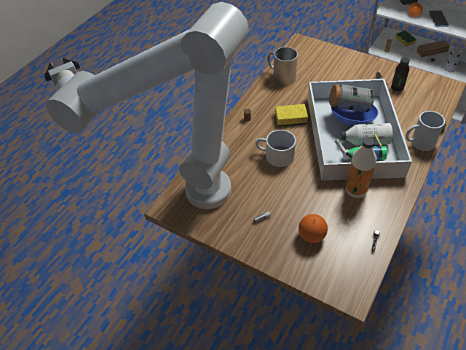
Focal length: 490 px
how far is it the sponge at (291, 115) to the jar at (351, 98) about 0.20 m
For point (297, 313) and the bottle at (400, 75), how much farther from the camera is the first? about 0.37 m
What distance separates the mug at (284, 68) from the camera? about 1.74 m
How much extra distance from the camera does point (99, 34) have compared with the sponge at (291, 115)? about 1.79 m
